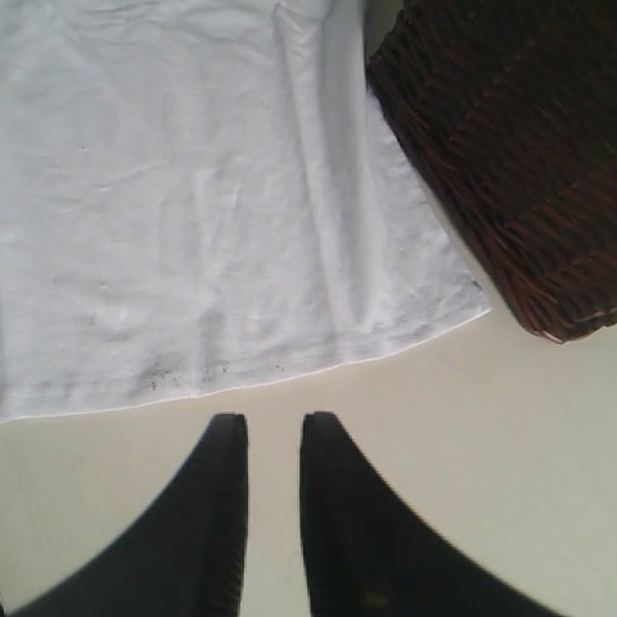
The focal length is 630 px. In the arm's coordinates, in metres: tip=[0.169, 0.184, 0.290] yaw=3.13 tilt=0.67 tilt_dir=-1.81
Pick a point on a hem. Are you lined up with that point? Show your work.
Hem: pixel (247, 383)
Spot straight below the gripper: (179, 469)
Offset right in the picture: about 0.041 m
Offset up in the picture: about 0.055 m
Picture right, in the arm's axes = (cos(yaw), sin(yaw)) = (cos(3.13), sin(3.13)) = (-1.000, 0.012)
Picture up, in the arm's axes = (-sin(yaw), cos(yaw)) = (-0.012, -1.000)
Move = offset right * picture right + offset up * picture up = 0.041 * (-1.000, 0.012) + 0.055 * (-0.012, -1.000) = (-0.042, -0.055) m
Target = tip + move = (0.169, 0.184) + (-0.042, -0.055) = (0.127, 0.129) m
Distance to move = sqrt((-0.042)^2 + (-0.055)^2) = 0.069 m
Lined up (within 0.02 m)? 0.069 >= 0.02, so no
